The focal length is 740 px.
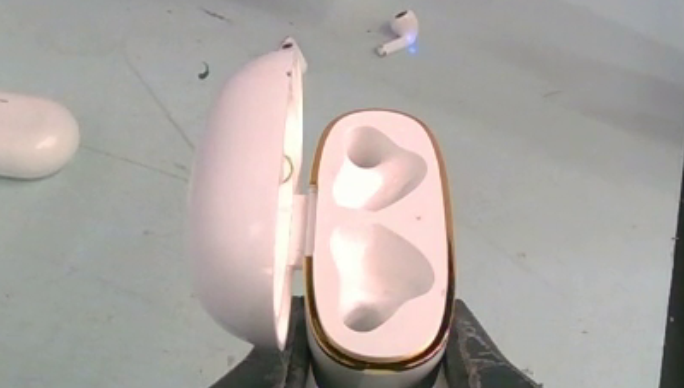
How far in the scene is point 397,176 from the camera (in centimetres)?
12.7

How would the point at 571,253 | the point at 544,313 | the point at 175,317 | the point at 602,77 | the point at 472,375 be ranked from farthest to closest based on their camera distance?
the point at 602,77, the point at 571,253, the point at 544,313, the point at 175,317, the point at 472,375

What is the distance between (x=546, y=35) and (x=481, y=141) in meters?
0.108

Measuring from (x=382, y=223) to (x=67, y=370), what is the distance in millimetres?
199

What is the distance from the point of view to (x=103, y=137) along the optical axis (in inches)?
13.67

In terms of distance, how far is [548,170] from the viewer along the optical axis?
1.215 feet

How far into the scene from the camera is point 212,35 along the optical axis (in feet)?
1.320

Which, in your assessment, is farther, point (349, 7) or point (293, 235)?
point (349, 7)

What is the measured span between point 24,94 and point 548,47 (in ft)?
0.938

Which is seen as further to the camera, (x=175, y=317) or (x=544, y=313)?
(x=544, y=313)

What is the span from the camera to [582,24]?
454 mm

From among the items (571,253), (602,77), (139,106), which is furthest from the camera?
(602,77)

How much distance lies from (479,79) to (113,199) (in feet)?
0.670

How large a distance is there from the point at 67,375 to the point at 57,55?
0.578ft

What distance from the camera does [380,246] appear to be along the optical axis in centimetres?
11.5

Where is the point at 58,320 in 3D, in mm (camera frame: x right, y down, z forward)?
(-107, 48, 286)

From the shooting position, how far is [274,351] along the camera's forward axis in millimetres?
109

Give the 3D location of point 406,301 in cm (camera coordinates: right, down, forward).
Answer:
(1.0, 1.6, 11.0)

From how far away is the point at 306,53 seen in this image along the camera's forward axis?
15.85 inches

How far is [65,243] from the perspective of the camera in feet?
1.013

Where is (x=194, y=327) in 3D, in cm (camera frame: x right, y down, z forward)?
(-5.7, 5.2, 29.1)

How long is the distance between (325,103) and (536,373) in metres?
0.171

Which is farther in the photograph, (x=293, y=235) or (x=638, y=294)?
(x=638, y=294)
